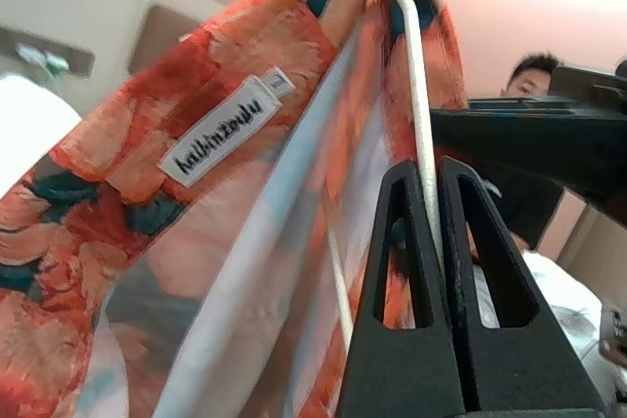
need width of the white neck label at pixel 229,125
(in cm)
1.4 centimetres
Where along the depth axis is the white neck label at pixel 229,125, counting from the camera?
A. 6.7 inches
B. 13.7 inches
A
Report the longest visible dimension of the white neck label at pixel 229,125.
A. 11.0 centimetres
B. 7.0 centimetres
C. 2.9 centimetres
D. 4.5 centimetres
D
